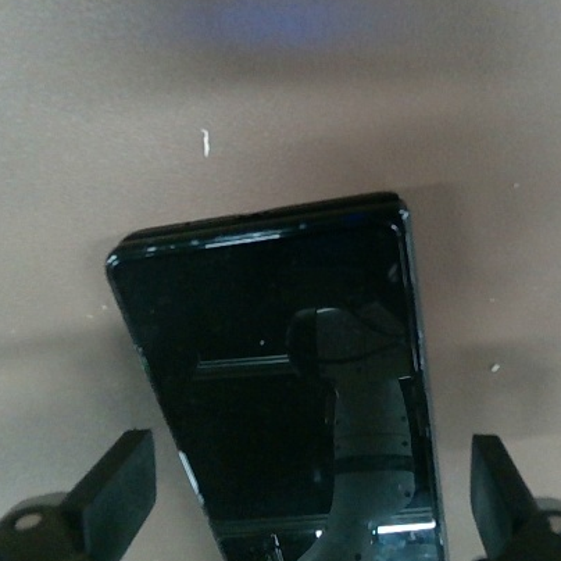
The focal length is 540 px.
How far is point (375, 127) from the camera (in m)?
0.122
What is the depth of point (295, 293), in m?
0.129
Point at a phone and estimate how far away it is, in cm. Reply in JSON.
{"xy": [274, 321], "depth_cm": 13.2}
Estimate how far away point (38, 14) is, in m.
0.108
